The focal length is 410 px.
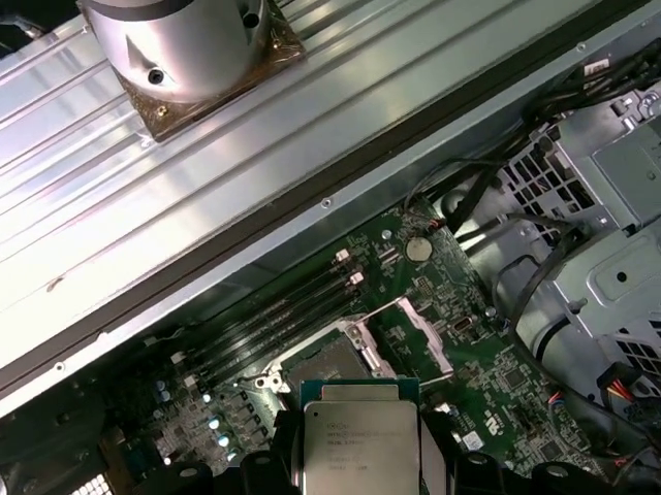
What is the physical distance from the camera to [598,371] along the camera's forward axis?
323 millimetres

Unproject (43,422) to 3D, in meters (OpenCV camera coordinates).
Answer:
(-0.159, 0.094, 0.224)

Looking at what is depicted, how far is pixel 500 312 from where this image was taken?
292mm

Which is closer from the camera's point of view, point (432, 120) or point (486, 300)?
point (432, 120)

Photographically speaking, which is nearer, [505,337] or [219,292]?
[219,292]

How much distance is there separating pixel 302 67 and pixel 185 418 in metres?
0.318

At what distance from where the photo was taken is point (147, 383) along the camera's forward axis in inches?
12.63

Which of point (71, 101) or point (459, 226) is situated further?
point (71, 101)

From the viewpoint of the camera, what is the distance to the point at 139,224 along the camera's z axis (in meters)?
0.362

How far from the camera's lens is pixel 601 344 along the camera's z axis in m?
0.329

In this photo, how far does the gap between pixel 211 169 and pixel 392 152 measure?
229 mm

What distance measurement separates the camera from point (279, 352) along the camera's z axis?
320 mm

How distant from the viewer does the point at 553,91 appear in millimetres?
260

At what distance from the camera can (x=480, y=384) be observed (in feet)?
1.025

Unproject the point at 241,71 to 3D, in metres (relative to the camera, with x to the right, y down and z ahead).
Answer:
(-0.078, -0.159, 0.355)

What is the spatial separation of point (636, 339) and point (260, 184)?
31.6 cm

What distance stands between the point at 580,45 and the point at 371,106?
0.652 ft
